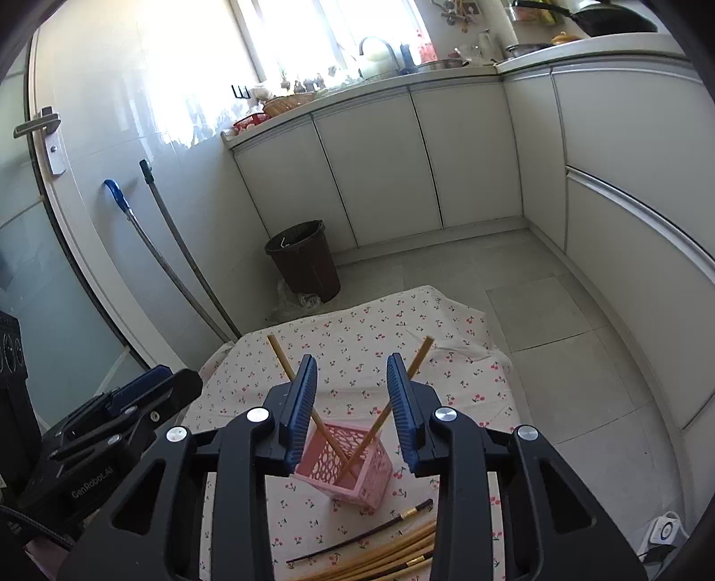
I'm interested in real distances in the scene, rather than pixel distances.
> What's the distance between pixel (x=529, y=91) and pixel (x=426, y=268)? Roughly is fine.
840 millimetres
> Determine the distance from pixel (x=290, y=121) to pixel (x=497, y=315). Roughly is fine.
1073 millimetres
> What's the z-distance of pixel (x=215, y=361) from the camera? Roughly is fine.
624 millimetres
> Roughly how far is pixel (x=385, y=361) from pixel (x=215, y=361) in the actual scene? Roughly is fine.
442 millimetres
